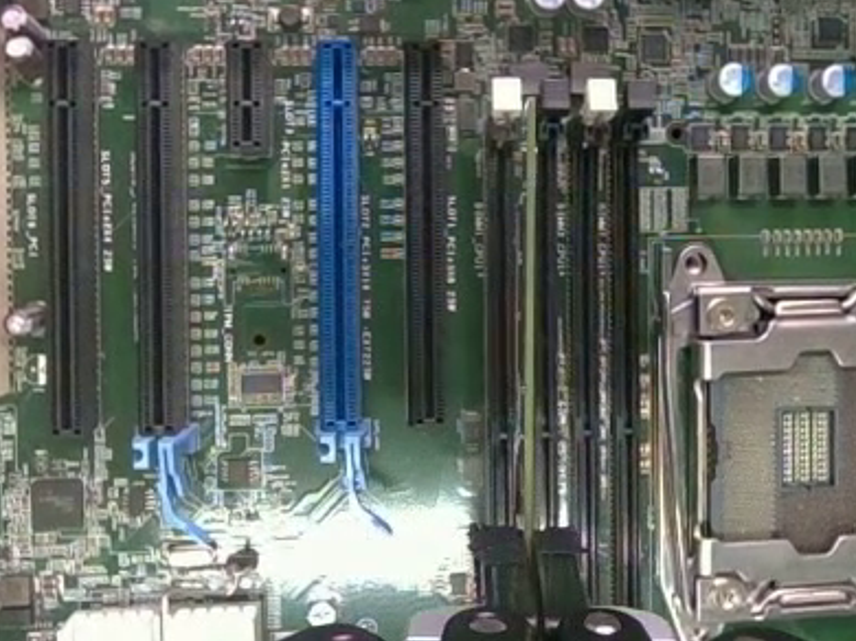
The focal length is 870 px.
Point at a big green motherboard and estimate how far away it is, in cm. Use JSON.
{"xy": [494, 200], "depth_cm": 21.1}
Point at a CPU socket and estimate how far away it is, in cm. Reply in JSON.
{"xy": [811, 497], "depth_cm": 21.8}
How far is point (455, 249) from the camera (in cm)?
21.2
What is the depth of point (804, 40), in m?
0.221
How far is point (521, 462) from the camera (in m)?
0.211
